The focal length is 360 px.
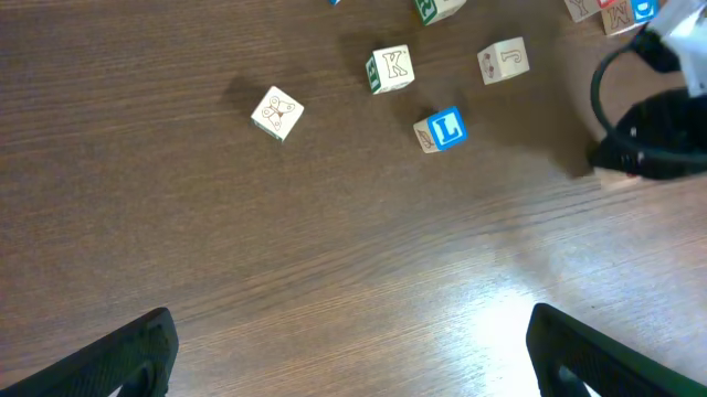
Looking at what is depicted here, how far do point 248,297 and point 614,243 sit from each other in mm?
389

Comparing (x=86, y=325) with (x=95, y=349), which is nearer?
(x=95, y=349)

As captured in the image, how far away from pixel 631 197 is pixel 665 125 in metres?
0.17

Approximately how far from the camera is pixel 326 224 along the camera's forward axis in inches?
12.68

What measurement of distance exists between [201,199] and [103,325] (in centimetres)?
12.8

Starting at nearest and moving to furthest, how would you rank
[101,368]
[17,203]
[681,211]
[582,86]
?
[101,368] → [17,203] → [582,86] → [681,211]

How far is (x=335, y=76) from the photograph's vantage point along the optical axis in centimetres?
31.7

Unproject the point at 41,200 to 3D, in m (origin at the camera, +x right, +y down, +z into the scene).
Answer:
(-0.242, 0.001, 0.274)

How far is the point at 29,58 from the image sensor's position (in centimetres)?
26.9

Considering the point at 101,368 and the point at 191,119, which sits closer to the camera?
the point at 101,368

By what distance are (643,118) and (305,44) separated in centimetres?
27.8

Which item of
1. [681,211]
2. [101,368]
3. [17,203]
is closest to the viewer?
[101,368]

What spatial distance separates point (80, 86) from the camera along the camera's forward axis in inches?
10.88

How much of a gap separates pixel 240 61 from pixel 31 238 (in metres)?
0.21

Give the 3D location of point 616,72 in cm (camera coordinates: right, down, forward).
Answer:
(28.1, -13.7, 38.1)

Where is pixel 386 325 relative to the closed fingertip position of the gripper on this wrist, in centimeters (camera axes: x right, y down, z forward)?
(3.1, 8.6, 24.3)

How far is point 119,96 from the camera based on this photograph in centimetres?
28.2

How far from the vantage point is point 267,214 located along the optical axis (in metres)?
0.31

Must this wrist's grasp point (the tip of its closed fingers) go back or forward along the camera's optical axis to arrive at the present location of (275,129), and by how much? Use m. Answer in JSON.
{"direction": "forward", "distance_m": 0.184}

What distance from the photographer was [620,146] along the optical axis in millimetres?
312

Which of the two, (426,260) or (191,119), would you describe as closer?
(191,119)

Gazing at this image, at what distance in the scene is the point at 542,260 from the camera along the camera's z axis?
1.221 ft

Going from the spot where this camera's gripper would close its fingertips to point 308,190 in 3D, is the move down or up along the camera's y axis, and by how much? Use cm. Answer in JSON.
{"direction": "up", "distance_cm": 4.2}

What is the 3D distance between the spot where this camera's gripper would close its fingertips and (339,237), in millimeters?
231

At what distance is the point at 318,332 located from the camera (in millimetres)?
325

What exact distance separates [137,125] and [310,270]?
0.613 ft

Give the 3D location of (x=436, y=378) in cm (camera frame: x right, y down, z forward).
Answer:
(8.1, 17.8, 35.3)
